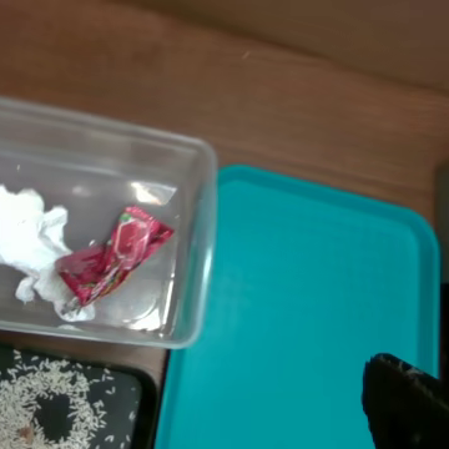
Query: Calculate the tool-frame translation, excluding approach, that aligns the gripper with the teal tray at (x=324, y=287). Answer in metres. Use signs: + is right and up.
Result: (+0.177, -0.200)
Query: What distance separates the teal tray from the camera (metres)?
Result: 0.471
